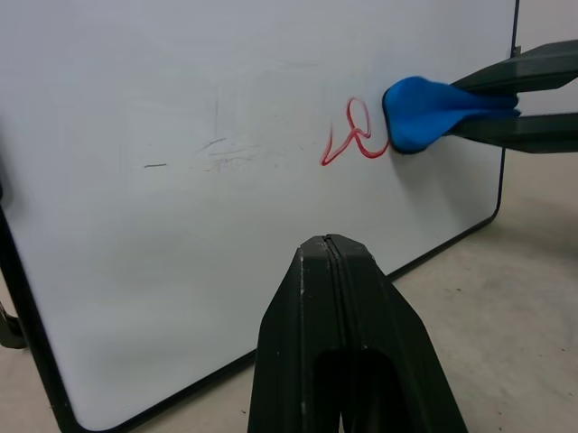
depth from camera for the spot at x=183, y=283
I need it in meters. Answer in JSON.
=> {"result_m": 0.138}
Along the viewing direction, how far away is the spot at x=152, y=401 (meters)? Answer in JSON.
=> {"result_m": 0.139}
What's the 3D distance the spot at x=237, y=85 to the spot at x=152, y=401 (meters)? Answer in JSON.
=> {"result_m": 0.129}
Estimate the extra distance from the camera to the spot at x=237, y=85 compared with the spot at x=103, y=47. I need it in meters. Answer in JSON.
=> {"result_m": 0.029}
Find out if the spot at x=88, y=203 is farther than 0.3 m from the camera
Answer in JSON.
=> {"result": false}
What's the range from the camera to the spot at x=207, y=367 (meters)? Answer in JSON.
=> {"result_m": 0.152}
